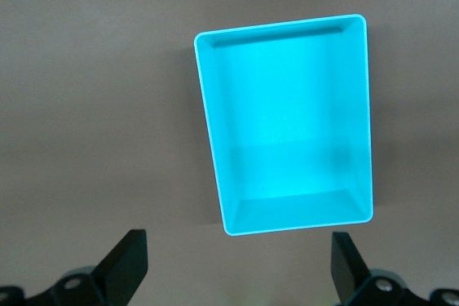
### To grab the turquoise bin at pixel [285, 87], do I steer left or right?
Right.

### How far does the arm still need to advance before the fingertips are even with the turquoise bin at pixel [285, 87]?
~0.392 meters.

